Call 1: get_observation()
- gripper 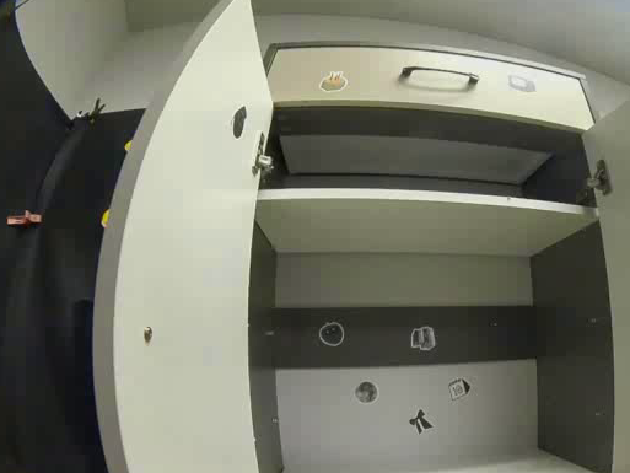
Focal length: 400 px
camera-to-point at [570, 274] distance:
21.0 inches
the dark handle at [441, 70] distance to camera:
22.5 inches
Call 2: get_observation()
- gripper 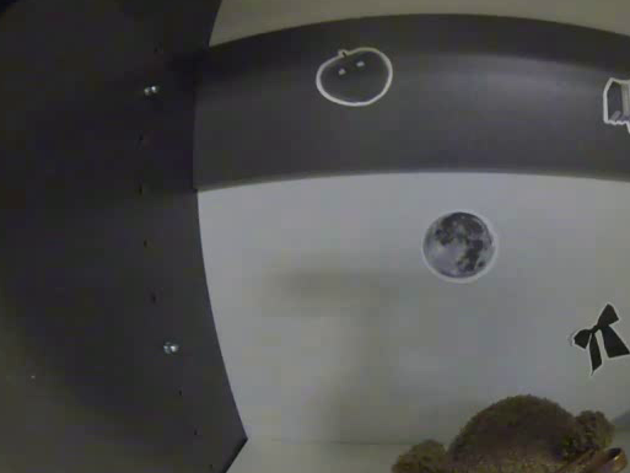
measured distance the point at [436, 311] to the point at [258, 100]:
7.3 inches
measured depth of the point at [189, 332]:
9.0 inches
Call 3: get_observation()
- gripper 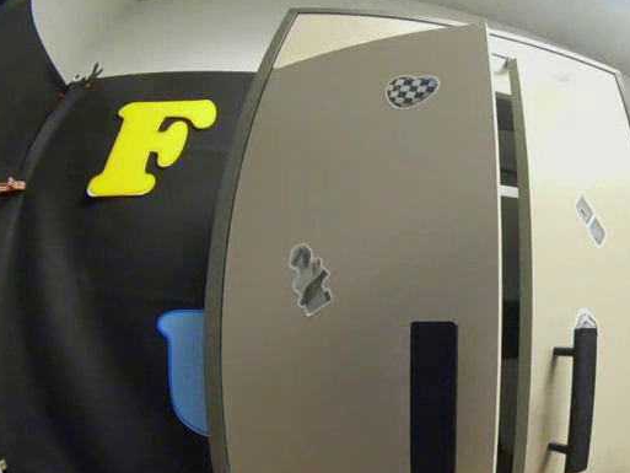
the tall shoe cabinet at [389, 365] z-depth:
11.4 inches
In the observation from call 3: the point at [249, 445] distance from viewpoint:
13.3 inches
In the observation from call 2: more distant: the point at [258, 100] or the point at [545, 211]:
The point at [258, 100]
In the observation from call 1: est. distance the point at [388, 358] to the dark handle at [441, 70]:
22.3 inches
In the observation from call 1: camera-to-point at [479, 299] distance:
26.4 inches
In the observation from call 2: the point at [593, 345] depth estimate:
7.4 inches
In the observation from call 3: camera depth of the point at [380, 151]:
13.9 inches
